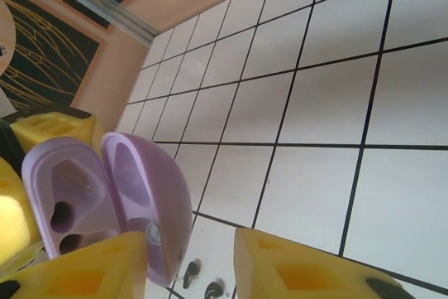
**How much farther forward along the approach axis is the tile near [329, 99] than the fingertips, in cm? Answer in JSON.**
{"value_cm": 25}

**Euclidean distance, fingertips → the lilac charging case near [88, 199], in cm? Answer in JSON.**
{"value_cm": 3}

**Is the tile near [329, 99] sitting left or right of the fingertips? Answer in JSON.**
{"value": "right"}

